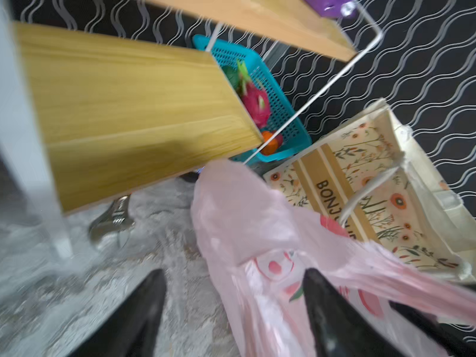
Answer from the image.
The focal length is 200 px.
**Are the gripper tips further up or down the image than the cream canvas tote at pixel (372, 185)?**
Down

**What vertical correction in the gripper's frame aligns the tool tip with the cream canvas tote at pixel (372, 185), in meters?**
Down: 0.10 m

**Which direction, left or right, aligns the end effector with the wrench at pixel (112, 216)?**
Left

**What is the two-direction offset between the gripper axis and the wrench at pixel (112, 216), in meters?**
Left: 0.19 m; down: 0.11 m

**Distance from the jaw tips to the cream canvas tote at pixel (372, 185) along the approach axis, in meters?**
About 0.25 m

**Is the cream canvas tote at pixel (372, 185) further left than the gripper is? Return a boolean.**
False

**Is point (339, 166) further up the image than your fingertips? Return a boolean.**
True

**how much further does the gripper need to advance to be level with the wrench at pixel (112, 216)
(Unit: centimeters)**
About 18 cm

